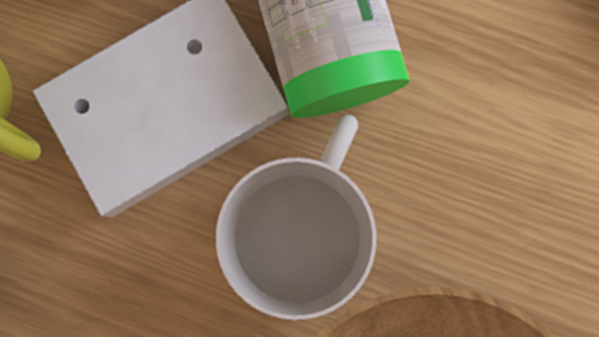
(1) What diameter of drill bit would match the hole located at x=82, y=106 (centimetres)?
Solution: 0.8
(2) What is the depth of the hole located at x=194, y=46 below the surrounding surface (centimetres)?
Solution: 1.0
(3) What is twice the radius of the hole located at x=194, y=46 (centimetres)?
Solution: 0.8
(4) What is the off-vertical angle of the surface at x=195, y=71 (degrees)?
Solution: 90
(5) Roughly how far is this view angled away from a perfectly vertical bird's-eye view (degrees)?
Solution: 5
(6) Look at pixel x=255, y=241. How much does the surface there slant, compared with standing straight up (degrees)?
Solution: 90
